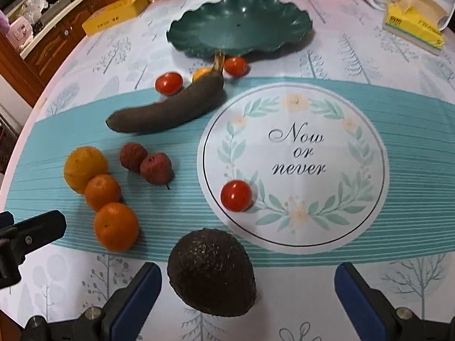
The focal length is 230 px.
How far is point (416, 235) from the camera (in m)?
0.185
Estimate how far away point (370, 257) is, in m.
0.184
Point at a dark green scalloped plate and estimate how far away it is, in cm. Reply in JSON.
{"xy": [233, 25], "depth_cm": 31.5}
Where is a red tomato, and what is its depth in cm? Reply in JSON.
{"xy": [235, 196], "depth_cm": 19.0}
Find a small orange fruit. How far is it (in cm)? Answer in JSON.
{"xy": [115, 222], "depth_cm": 17.6}
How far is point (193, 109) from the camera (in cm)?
23.1
